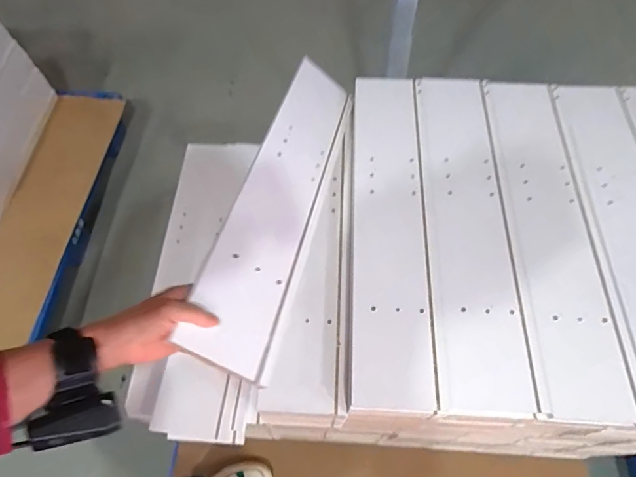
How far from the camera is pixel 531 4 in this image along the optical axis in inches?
67.48

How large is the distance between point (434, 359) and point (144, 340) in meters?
0.345

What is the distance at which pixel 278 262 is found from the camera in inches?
21.30

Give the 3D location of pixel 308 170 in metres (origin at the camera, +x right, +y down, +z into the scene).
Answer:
(-0.014, -0.103, 0.646)

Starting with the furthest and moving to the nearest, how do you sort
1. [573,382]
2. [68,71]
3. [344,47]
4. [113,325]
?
1. [344,47]
2. [68,71]
3. [573,382]
4. [113,325]

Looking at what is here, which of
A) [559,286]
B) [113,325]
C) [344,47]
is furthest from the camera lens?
[344,47]

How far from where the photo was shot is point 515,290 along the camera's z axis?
1.906ft

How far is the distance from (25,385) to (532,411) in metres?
0.531

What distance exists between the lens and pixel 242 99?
5.885 ft

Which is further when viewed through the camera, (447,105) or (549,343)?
(447,105)

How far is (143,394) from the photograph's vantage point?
0.718 metres

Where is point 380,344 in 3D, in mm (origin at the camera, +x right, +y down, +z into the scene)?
(81, 136, 551)

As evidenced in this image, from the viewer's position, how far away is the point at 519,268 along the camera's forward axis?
597 millimetres

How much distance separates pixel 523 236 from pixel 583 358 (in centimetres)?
17.8

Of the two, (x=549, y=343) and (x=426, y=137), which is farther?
(x=426, y=137)

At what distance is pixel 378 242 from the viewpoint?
0.617 metres

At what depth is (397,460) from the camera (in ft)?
3.273

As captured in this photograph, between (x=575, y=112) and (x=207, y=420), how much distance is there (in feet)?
2.576

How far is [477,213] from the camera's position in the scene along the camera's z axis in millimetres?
636

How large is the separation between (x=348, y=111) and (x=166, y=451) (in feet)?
3.050

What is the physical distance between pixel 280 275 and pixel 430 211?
0.256 meters

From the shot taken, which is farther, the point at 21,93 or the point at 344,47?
the point at 344,47

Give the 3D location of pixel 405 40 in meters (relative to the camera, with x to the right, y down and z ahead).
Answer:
(0.225, -0.509, 1.102)
